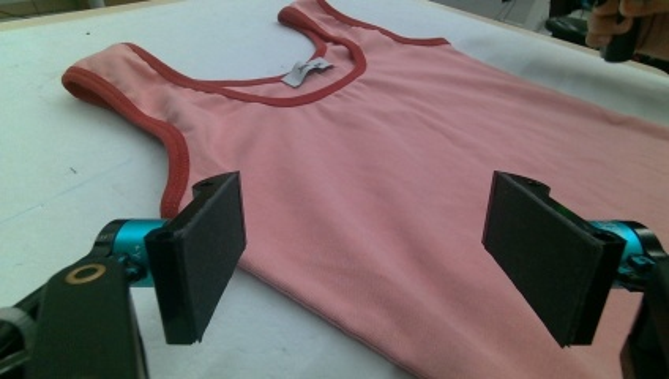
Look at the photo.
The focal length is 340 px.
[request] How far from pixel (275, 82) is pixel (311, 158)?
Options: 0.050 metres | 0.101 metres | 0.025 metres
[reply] 0.101 metres
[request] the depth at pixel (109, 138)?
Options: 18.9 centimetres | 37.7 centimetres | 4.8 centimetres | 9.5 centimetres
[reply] 18.9 centimetres
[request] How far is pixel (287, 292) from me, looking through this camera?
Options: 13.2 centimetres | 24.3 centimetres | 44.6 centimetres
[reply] 13.2 centimetres
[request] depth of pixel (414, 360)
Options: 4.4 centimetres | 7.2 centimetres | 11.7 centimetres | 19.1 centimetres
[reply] 11.7 centimetres
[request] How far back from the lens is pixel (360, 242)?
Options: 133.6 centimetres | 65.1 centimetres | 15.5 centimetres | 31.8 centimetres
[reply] 15.5 centimetres
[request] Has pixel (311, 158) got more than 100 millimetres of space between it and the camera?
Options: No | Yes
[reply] Yes
